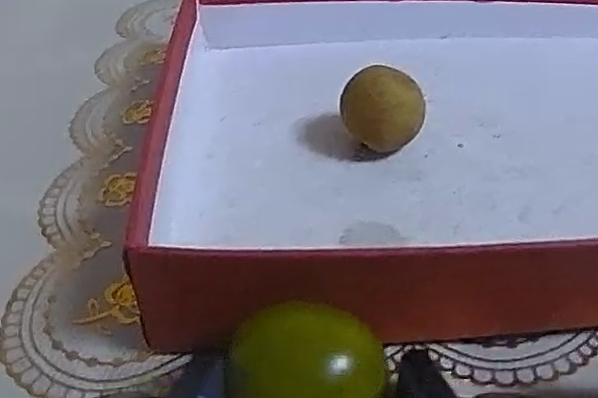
Question: If this scene were split into depth-ordered layers for compositing, would the layer for the green tomato at (x=305, y=368) sit above the layer for the tan round fruit at (x=383, y=103)?
Answer: yes

Question: Turn the image upside down: which of the tan round fruit at (x=383, y=103) or the green tomato at (x=305, y=368) would now appear higher?
Answer: the green tomato

